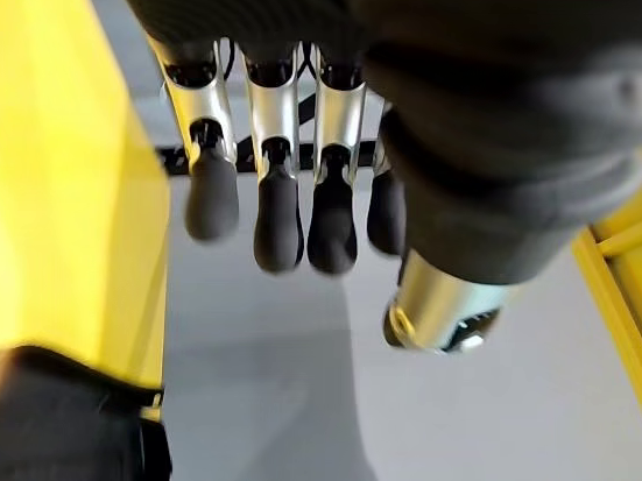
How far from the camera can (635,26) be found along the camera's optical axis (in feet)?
0.122

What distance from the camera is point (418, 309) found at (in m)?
0.079

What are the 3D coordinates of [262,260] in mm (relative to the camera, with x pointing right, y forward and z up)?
(-20, 122, -7)

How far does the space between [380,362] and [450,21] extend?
750mm

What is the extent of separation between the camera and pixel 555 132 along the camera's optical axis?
0.143 feet

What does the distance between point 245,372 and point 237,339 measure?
6.4 centimetres

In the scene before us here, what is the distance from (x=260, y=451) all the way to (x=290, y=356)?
0.555 feet

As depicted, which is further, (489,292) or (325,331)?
(325,331)

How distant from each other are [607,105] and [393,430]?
74.8 cm

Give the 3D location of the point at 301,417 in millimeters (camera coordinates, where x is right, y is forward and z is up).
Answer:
(-36, 654, -333)

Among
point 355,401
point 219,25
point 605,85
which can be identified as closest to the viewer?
point 605,85

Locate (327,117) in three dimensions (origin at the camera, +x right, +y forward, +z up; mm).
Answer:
(3, 128, 44)

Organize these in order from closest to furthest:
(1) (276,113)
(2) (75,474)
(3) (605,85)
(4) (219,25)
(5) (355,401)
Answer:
(3) (605,85) < (4) (219,25) < (1) (276,113) < (2) (75,474) < (5) (355,401)

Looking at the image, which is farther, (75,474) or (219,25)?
(75,474)

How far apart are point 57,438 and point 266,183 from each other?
18.4 cm

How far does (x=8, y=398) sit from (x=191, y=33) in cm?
18.1

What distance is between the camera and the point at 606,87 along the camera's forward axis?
0.041 metres

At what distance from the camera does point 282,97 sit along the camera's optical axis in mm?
133

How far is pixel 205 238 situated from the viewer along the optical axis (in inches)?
5.06

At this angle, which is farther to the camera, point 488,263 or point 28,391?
point 28,391

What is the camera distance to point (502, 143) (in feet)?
0.154

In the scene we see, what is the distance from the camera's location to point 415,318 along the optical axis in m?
0.082

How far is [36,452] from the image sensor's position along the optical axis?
6.73 inches
